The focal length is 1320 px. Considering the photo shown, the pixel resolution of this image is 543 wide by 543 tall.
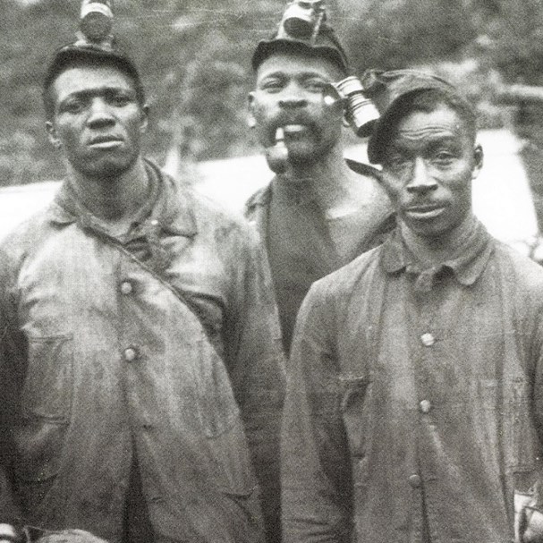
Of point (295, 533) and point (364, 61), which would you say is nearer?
point (295, 533)

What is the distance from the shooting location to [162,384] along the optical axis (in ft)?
13.4

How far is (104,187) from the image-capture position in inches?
166

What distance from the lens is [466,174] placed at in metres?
3.79

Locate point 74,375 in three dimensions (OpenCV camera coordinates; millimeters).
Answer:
(-605, 319, 4059)

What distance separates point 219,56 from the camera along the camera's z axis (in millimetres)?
8930

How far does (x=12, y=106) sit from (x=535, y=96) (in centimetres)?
381

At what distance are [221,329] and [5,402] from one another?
2.35 ft

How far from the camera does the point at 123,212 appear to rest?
4.26m

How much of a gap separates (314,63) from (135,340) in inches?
50.6

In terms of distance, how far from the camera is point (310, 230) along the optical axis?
4707mm

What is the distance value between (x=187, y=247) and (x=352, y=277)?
2.04 ft

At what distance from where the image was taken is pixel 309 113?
466cm

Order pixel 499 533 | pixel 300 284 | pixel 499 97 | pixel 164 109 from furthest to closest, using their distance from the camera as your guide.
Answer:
1. pixel 164 109
2. pixel 499 97
3. pixel 300 284
4. pixel 499 533

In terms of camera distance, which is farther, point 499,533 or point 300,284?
point 300,284

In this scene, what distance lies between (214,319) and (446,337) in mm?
827

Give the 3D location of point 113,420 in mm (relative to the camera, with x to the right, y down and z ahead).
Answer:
(-487, 460, 4063)

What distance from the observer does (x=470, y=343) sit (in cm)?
368

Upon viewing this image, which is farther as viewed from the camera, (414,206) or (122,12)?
(122,12)

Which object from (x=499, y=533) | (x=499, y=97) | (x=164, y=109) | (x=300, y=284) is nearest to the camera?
(x=499, y=533)

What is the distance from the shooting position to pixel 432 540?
3.66m

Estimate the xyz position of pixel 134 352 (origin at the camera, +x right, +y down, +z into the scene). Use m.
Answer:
(-0.42, 0.25, 4.09)

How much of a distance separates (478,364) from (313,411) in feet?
1.70
